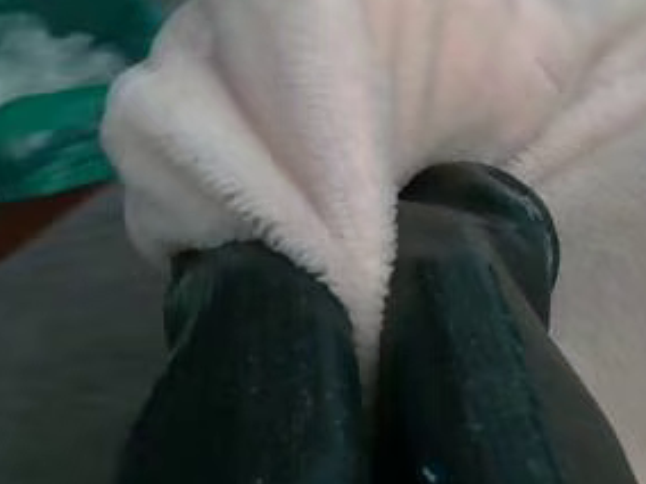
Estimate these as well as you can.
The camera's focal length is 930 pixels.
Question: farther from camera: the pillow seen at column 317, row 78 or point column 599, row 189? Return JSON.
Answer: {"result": "point column 599, row 189"}

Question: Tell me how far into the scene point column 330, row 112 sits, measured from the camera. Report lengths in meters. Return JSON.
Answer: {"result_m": 0.078}

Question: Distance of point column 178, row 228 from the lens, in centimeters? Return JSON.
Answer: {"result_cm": 8.1}

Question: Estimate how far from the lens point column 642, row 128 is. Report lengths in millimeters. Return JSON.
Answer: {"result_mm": 113}

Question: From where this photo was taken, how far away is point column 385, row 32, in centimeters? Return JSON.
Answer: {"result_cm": 9.1}

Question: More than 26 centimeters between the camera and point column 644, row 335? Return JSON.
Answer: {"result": false}

